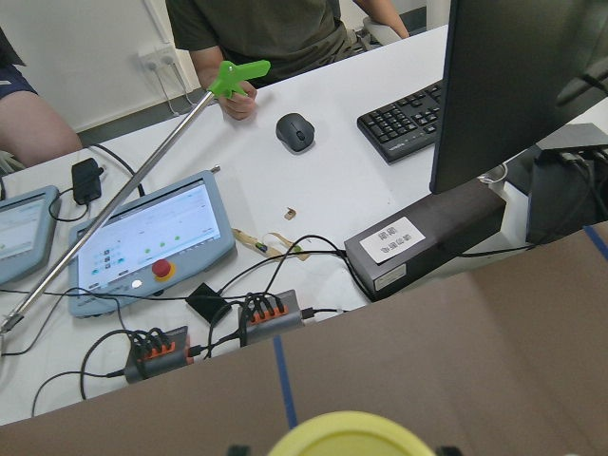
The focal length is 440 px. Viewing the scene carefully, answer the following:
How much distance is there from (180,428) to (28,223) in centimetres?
61.9

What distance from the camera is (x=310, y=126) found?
0.895 meters

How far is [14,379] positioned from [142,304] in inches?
9.09

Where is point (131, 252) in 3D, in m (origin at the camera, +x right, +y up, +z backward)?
(-0.307, -0.045, -0.777)

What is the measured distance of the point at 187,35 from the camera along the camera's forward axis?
1.170 meters

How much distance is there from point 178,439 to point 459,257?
455 millimetres

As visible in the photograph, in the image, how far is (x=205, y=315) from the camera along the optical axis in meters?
0.687

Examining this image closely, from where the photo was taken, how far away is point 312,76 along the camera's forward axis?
1.043m

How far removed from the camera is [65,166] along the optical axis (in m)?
1.022

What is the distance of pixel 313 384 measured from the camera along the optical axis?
494 millimetres

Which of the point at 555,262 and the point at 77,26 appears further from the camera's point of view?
the point at 77,26

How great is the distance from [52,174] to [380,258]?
2.666ft

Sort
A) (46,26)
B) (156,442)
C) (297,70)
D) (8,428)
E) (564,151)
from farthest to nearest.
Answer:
(46,26) > (297,70) > (564,151) > (8,428) > (156,442)

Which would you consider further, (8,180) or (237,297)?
(8,180)

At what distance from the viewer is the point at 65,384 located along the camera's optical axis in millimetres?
676

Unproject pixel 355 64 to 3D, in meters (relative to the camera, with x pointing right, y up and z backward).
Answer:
(0.119, 0.383, -1.036)

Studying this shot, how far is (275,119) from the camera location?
3.189ft

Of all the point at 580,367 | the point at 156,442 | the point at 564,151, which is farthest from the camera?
the point at 564,151

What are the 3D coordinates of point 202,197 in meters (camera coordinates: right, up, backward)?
(-0.191, 0.055, -0.822)

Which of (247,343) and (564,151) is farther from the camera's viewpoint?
(564,151)

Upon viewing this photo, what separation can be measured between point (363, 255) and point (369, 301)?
0.078 meters

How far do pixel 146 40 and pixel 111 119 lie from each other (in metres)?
0.480

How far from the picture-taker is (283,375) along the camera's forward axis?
507 millimetres
